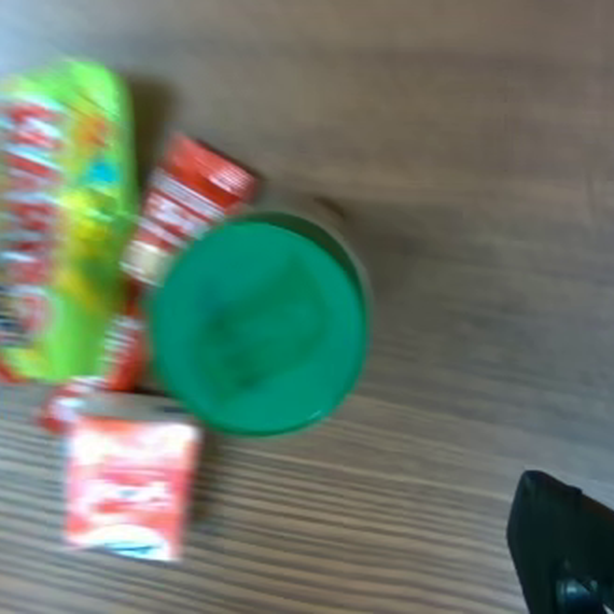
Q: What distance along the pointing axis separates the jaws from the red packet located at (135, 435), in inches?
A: 5.0
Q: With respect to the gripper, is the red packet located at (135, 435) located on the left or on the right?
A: left
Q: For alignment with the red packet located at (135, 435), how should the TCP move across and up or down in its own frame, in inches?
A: 1.4 left, 3.6 down
